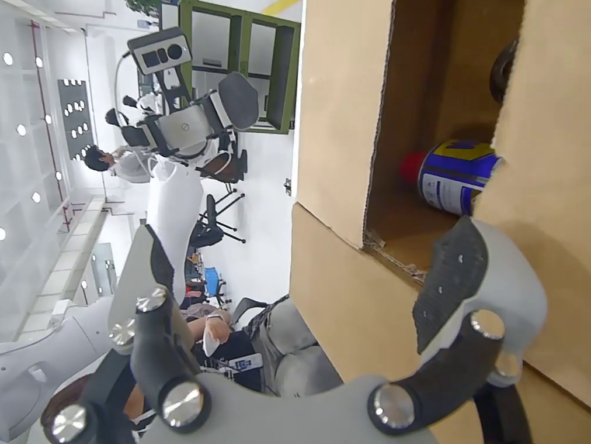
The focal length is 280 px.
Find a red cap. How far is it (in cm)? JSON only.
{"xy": [411, 164], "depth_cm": 28.1}
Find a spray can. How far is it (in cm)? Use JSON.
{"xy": [449, 175], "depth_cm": 22.5}
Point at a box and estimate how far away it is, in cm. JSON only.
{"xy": [413, 3], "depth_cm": 25.8}
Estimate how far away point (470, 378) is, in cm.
6.0
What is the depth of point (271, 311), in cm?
106.2
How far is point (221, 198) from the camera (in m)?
3.743
